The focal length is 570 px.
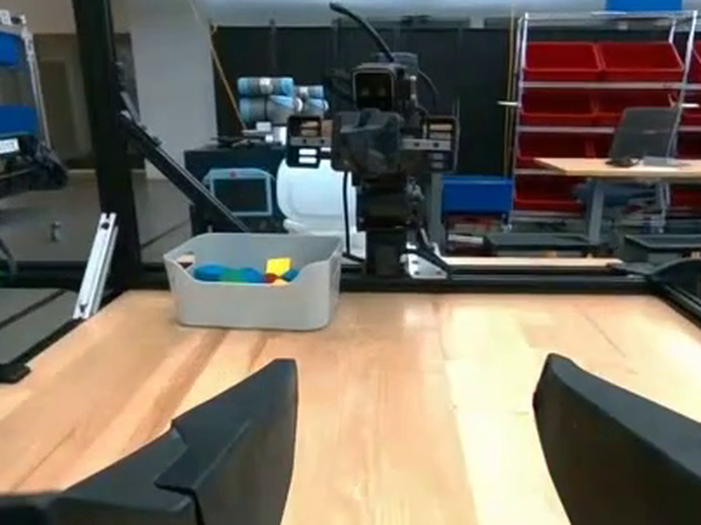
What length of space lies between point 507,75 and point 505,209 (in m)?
1.180

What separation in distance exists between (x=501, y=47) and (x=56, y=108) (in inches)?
136.91

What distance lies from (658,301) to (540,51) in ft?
13.092

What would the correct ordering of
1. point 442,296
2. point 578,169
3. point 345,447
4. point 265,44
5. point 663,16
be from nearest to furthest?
point 345,447 → point 442,296 → point 578,169 → point 663,16 → point 265,44

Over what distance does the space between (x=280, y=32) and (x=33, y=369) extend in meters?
4.638

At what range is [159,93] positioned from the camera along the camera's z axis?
4.898m

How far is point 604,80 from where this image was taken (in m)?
4.114

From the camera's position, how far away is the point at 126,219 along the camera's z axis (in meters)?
0.770

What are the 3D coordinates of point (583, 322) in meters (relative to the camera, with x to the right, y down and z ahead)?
(0.278, 0.072, 0.658)

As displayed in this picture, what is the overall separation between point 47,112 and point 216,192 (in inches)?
95.91

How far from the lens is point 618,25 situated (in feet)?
13.808

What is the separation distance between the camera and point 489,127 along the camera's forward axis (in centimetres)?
452.2

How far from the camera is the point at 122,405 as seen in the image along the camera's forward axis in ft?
1.586

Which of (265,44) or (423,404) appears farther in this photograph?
(265,44)

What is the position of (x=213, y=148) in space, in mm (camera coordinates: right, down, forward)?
(-670, -555, 2781)

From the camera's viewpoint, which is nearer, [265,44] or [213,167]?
[213,167]

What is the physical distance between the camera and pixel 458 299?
738 mm

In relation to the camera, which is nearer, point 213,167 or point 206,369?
point 206,369

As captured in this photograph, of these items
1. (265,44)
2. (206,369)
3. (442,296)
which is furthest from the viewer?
(265,44)

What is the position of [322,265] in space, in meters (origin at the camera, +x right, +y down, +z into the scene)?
(-0.030, 0.003, 0.623)

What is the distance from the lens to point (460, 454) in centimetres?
40.9

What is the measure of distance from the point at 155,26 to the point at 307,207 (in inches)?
137.81

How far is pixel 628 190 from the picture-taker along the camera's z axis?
3.628 meters
